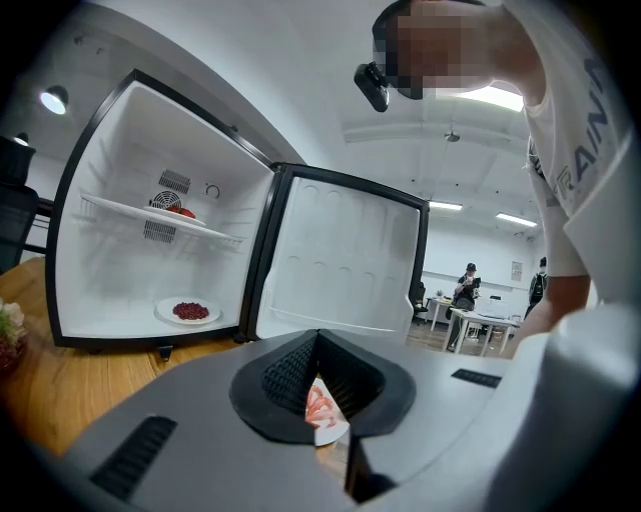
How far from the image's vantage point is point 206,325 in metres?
0.281

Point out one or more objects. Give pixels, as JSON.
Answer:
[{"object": "shrimp plate", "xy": [323, 412]}]

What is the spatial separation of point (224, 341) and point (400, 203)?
1.888 ft

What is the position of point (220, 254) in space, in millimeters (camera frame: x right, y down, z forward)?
(-285, -7, 406)

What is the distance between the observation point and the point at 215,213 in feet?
1.423

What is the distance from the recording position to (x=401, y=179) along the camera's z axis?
313.6cm

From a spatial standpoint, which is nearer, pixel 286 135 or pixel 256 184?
pixel 256 184

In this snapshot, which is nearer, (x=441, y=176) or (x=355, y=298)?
(x=355, y=298)

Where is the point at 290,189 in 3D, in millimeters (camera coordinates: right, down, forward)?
(-62, -161, 341)

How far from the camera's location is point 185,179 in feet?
1.082

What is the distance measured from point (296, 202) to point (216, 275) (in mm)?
316

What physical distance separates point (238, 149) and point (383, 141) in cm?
307.6

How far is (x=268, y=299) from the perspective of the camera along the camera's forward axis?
29.3 centimetres

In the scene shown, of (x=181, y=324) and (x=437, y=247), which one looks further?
(x=437, y=247)

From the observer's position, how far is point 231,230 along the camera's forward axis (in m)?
0.399

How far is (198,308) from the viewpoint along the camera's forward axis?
1.023 feet

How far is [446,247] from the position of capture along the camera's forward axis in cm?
365.6

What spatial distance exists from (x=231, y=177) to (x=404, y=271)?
0.544 meters
